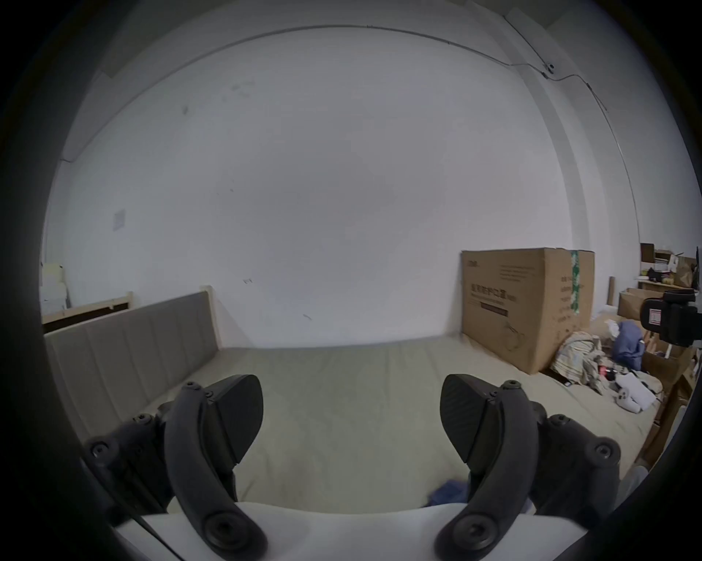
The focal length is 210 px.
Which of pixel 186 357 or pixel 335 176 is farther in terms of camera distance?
pixel 335 176

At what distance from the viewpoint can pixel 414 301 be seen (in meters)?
1.152

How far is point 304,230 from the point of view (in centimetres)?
108.4

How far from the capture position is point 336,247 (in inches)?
43.38

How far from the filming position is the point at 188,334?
31.51 inches

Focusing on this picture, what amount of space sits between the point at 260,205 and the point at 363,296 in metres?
0.781

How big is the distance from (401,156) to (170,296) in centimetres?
175.5

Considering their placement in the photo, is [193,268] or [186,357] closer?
[186,357]

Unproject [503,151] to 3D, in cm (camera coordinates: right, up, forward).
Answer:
(112.9, 96.6, 106.9)

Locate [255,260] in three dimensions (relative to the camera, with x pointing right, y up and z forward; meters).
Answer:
(-0.539, 0.114, 1.084)

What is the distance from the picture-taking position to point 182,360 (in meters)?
0.710

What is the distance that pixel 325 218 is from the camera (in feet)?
3.556

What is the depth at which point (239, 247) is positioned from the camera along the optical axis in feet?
3.515

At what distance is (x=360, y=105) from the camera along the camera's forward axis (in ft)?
3.346

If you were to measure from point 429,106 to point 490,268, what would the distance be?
116.6cm

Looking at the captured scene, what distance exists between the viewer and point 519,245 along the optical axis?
1.140 m

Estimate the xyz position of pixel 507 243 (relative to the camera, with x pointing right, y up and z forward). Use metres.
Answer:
(1.059, 0.259, 1.136)

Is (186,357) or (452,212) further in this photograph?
(452,212)

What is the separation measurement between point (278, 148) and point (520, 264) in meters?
1.388

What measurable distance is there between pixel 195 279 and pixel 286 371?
0.841 meters

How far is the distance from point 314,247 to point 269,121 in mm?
907
